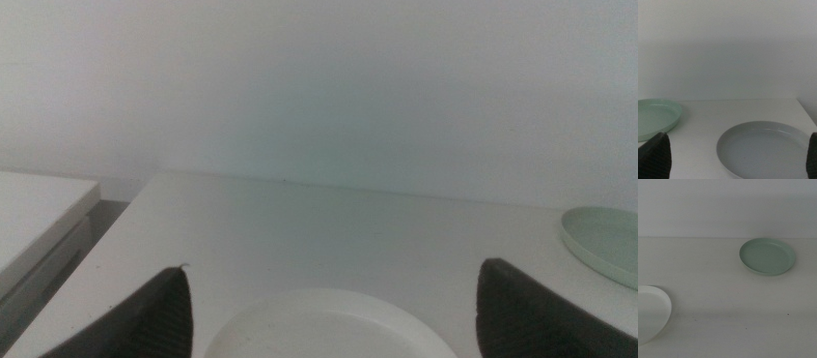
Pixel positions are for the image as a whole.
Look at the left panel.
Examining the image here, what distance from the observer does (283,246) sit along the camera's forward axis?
0.51m

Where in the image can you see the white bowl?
(330, 327)

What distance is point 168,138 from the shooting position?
641 millimetres

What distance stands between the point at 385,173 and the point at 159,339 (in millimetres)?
570

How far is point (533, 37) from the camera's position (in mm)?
573

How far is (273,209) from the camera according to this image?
23.08 inches

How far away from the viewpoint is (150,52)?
1.941 feet

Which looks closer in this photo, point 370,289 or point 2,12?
point 370,289

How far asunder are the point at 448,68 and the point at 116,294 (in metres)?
0.45

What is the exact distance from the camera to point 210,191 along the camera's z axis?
24.36 inches

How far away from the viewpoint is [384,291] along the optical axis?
455 mm

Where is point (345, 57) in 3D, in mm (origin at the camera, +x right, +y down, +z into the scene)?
(34, -152, 587)

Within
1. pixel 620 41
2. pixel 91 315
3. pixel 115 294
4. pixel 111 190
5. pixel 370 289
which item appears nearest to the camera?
pixel 91 315

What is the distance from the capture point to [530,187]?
66.1 cm

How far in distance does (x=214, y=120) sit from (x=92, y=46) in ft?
0.56

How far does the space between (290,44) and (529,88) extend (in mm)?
309

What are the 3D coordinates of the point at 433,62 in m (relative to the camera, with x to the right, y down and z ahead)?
(0.142, -0.147, 0.587)

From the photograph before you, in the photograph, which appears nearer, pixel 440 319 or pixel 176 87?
pixel 440 319
